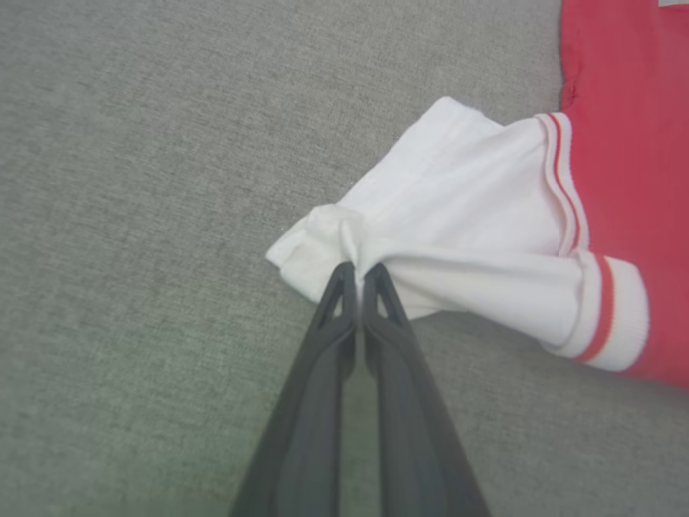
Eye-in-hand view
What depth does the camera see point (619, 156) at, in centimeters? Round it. Around 17 cm.
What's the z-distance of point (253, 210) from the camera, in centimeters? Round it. 13 cm.
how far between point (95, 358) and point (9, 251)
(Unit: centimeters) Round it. Roughly 5 cm.
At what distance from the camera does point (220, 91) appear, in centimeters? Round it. I'd say 15 cm.
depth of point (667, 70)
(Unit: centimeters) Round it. Close to 21 cm.
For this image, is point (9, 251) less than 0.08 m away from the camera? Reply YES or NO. NO
